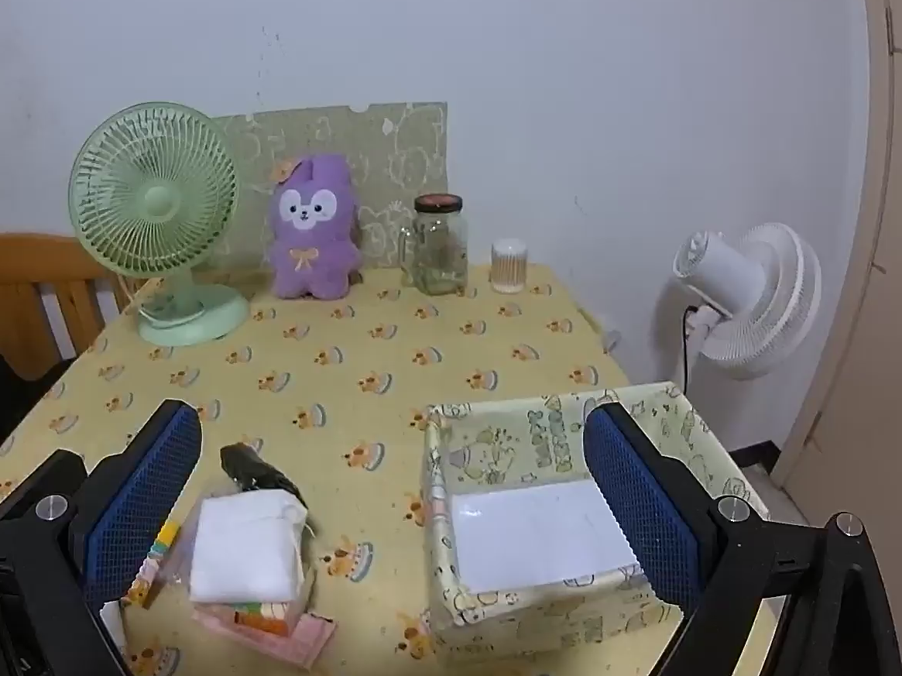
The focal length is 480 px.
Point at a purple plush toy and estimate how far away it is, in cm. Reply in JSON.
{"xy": [310, 253], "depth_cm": 69.7}
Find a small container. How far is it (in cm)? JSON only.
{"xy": [435, 242], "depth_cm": 69.5}
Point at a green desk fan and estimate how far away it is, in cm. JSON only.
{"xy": [152, 187], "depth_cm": 48.4}
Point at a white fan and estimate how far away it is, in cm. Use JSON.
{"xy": [758, 288], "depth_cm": 62.5}
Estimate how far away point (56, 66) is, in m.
0.665
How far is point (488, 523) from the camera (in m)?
0.311
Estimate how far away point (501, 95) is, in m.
0.718
